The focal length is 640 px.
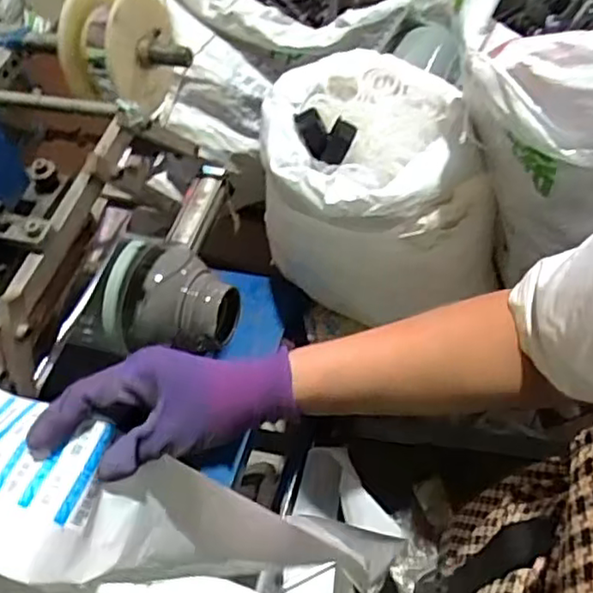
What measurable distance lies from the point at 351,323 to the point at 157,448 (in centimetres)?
71.3

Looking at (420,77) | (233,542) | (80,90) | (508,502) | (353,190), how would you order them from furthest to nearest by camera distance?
1. (420,77)
2. (353,190)
3. (80,90)
4. (233,542)
5. (508,502)

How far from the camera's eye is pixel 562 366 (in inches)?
15.53

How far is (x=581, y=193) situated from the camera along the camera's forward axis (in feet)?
2.31

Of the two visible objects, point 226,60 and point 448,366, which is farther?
point 226,60

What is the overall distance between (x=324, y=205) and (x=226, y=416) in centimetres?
44.9

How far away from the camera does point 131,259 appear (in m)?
0.78

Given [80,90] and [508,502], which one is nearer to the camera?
[508,502]

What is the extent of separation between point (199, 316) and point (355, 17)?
2.503 ft

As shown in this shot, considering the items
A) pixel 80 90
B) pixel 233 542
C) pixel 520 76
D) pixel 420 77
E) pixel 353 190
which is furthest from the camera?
pixel 420 77

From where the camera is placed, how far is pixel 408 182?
0.84 metres

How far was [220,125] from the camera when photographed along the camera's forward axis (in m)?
1.34

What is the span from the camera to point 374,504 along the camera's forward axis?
1298 millimetres

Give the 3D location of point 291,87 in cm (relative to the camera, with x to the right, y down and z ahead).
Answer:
(-0.7, -32.0, 97.8)

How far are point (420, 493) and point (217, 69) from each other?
1.00 m

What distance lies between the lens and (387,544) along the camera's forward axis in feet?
3.46

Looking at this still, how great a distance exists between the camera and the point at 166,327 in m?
0.79

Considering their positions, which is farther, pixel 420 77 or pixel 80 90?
pixel 420 77

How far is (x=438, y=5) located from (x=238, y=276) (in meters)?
0.72

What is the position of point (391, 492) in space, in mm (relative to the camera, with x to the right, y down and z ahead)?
(207, 424, 1368)

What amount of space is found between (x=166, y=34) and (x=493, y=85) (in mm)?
385

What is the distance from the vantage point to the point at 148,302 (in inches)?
30.33

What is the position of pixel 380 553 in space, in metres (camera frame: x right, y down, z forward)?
(0.140, 0.425, 1.049)
